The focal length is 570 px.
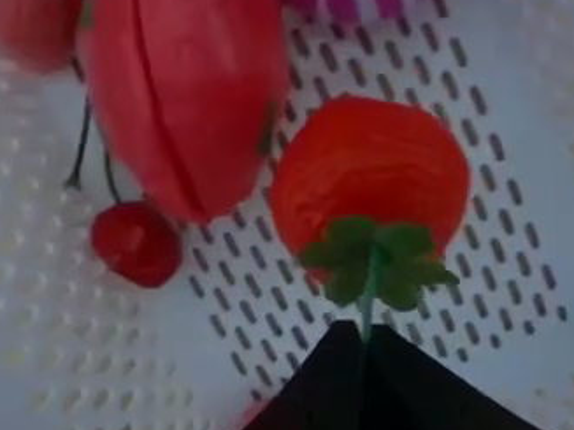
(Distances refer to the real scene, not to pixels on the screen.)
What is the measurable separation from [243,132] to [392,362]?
2.88 inches

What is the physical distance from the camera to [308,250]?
0.109m

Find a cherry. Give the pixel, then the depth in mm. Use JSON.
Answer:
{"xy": [134, 239], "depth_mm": 165}

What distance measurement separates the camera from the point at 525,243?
0.547 feet

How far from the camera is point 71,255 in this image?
0.520 feet

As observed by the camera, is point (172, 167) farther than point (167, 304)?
No

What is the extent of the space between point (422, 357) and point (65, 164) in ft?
0.416

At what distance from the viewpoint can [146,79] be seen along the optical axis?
12.8cm

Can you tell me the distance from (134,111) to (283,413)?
8.5 centimetres

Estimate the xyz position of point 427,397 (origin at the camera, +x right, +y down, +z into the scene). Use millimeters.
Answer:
(18, 24, 72)

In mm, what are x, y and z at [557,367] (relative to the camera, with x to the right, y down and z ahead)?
(86, 49, 174)

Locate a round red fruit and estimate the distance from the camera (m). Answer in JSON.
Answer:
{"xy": [371, 181], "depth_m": 0.103}

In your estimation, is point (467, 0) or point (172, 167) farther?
point (467, 0)

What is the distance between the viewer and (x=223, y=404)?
18.7cm

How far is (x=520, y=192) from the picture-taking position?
0.541 ft

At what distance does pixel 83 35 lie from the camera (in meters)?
0.135

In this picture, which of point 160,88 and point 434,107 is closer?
point 160,88

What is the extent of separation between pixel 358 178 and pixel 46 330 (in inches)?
3.47

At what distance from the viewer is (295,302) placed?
0.180m

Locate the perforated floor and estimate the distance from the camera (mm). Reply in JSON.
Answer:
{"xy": [502, 264], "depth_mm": 169}
